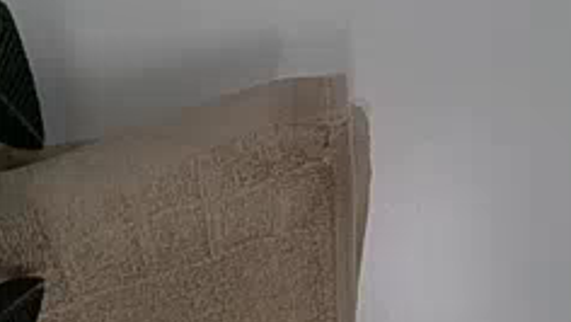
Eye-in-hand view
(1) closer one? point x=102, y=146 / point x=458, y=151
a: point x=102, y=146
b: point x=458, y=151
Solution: a: point x=102, y=146
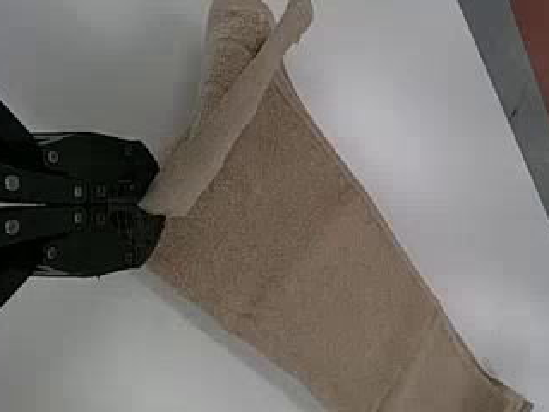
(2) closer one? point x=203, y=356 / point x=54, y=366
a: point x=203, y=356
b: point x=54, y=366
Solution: b: point x=54, y=366
